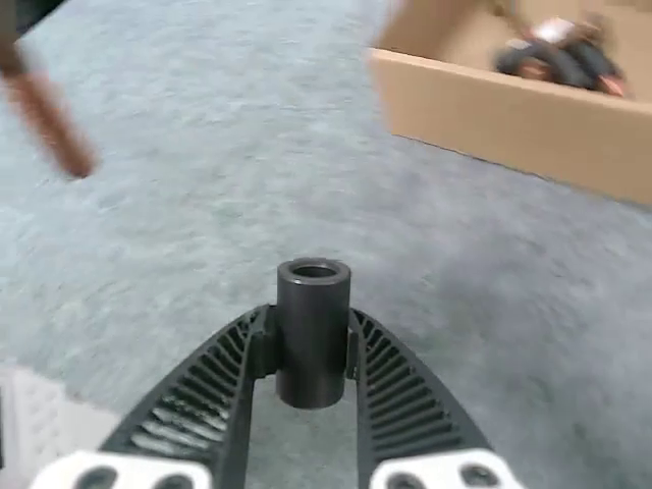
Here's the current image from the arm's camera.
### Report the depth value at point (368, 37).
The camera is 40.7 centimeters from point (368, 37).

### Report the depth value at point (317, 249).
The camera is 30.2 centimeters from point (317, 249).

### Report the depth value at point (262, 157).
The camera is 35.7 centimeters from point (262, 157).

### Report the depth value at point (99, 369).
The camera is 28.6 centimeters from point (99, 369).

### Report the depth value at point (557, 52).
The camera is 32.4 centimeters from point (557, 52).

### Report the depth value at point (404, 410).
The camera is 9.2 centimeters from point (404, 410).

